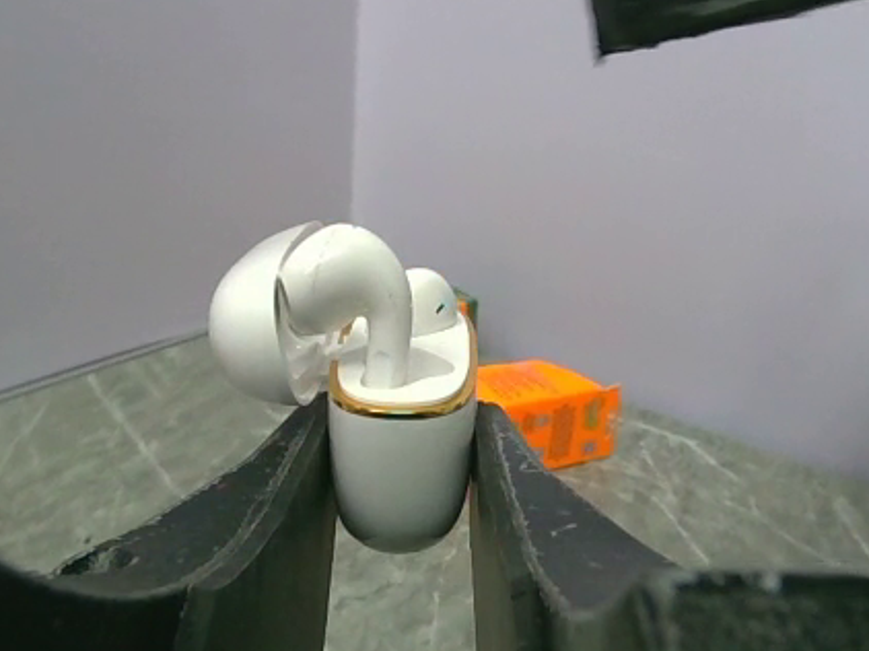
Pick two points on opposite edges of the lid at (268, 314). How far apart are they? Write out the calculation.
Actual size ~ 2.3 cm
Edges: (260, 243), (279, 403)
Size in pixels = sqrt((279 - 260)**2 + (403 - 243)**2) = 161 px
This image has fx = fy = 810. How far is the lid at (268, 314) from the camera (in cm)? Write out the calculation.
Depth = focal length * actual size / size in pixels = 810 * 2.3 / 161 = 11.6 cm
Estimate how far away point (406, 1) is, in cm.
88.9
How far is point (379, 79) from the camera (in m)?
0.944
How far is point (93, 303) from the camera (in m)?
0.802
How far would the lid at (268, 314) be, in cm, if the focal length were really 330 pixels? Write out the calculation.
Depth = focal length * actual size / size in pixels = 330 * 2.3 / 161 = 4.7 cm
